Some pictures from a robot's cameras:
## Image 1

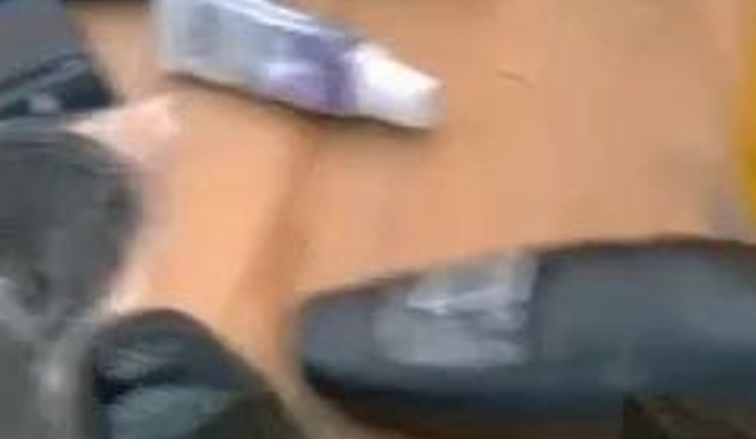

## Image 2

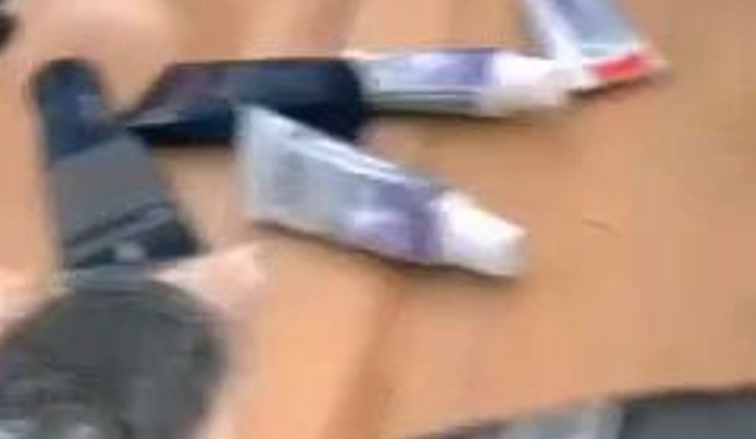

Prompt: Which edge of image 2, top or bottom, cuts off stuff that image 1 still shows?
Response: bottom

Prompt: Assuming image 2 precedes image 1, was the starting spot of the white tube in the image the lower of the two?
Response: yes

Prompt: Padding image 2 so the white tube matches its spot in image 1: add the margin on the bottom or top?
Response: bottom

